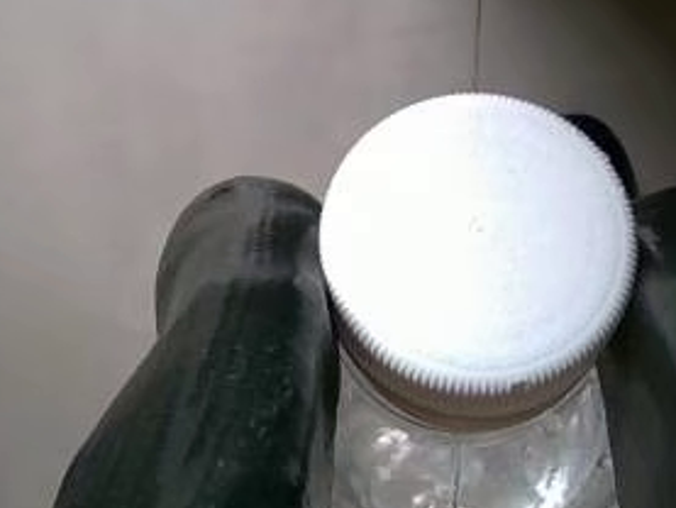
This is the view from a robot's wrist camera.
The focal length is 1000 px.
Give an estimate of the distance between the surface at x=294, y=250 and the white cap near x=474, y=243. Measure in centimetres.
1.6

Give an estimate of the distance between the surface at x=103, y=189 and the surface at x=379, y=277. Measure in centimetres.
61.2

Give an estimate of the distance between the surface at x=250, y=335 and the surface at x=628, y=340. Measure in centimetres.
3.4

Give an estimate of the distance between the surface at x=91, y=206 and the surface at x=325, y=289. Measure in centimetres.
61.4

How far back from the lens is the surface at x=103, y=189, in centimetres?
67.2

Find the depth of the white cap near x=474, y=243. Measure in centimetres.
8.3

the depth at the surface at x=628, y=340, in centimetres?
8.5

